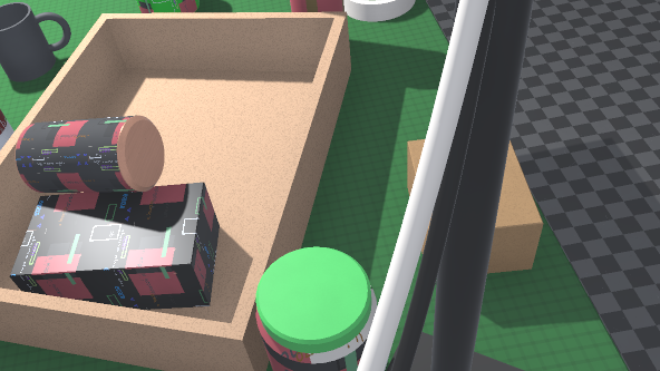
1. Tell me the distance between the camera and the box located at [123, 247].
49.1 cm
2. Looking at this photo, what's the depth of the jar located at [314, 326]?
37.1 cm
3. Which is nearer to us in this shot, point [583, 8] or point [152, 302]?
point [152, 302]
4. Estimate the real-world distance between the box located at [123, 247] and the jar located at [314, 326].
20.3 cm
